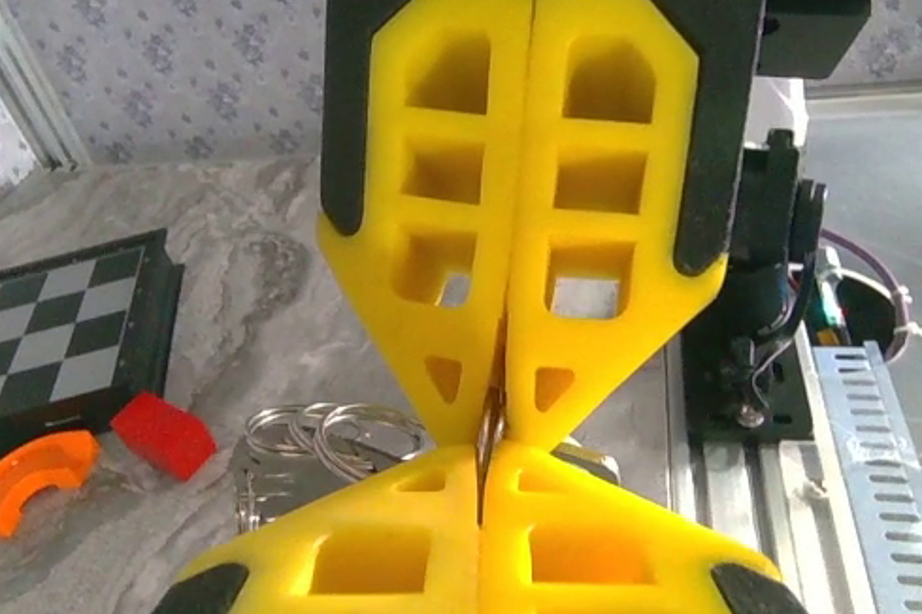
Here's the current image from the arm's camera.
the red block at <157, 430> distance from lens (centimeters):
46.6
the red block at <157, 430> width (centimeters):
3.6
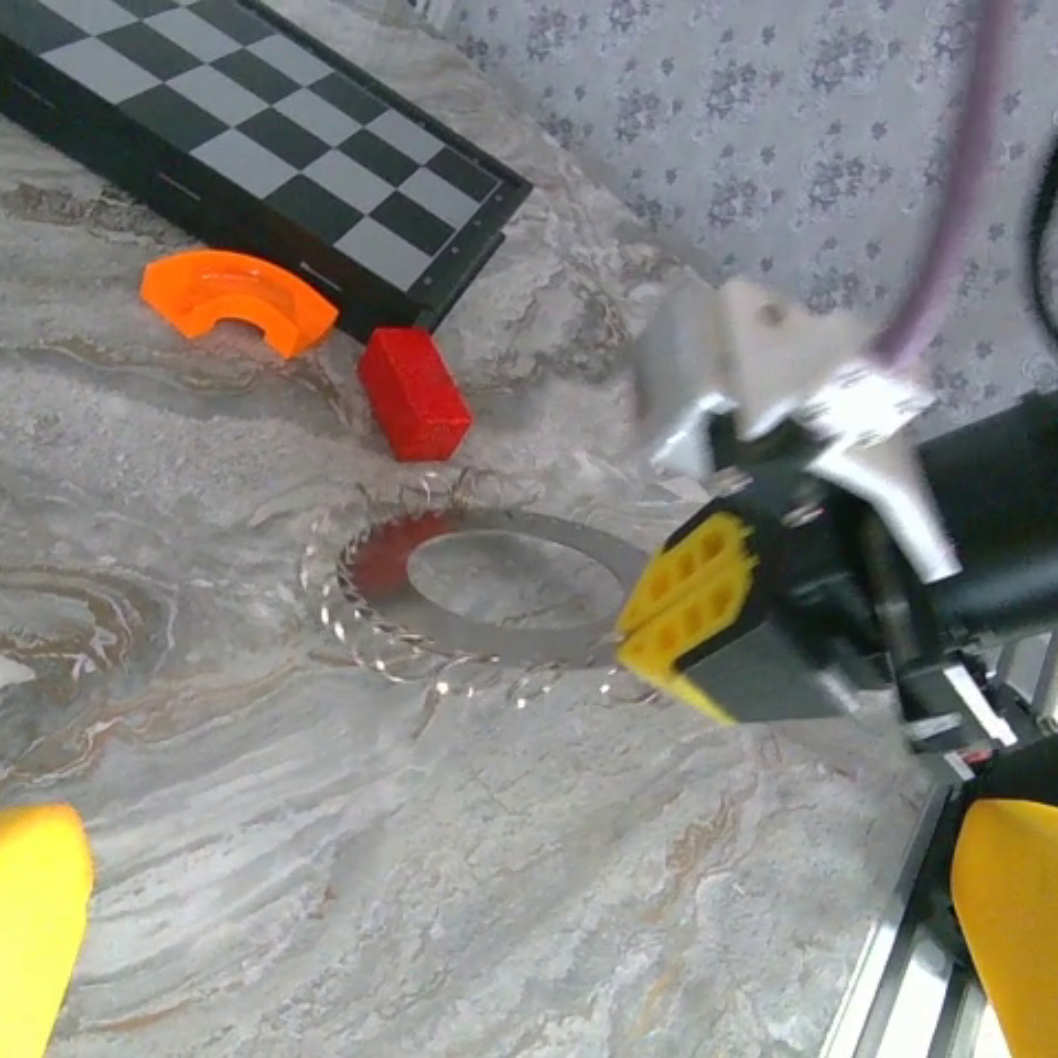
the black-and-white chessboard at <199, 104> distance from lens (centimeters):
43.2
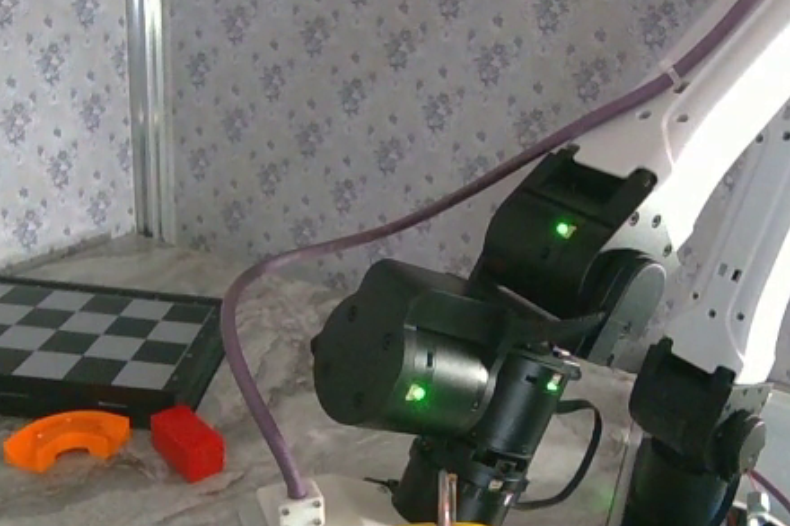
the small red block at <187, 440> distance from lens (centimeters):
53.1
